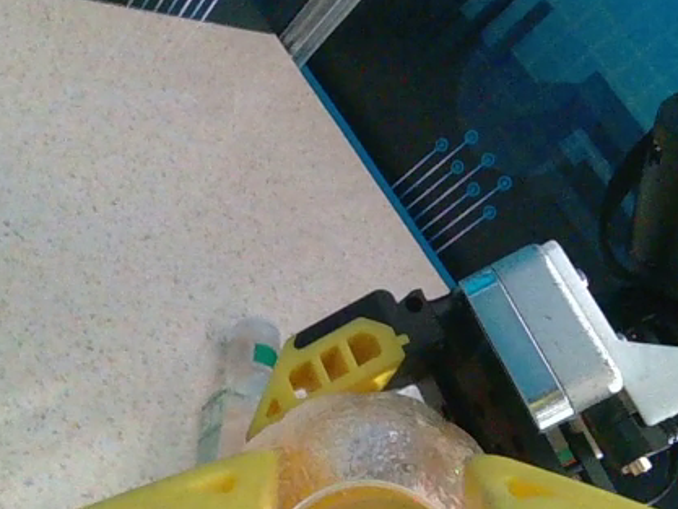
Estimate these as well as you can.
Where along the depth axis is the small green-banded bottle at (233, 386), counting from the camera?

It's roughly 0.447 m from the lens.

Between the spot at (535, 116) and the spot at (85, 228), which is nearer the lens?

The spot at (85, 228), I think.

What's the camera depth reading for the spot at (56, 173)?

0.499 m from the camera.

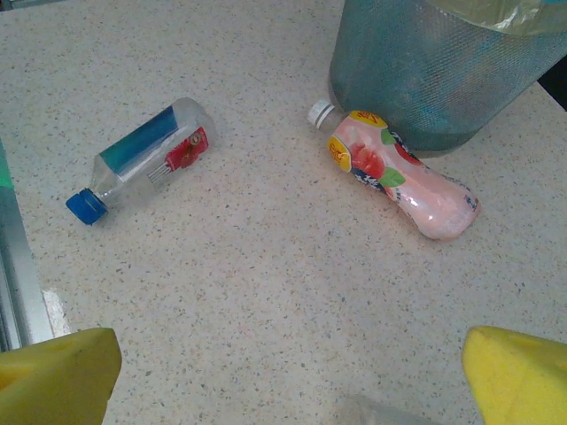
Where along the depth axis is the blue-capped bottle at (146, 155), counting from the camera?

It's roughly 0.332 m from the lens.

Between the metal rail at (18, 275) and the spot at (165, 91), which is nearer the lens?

The metal rail at (18, 275), I think.

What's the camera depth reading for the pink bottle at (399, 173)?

0.354 m from the camera.

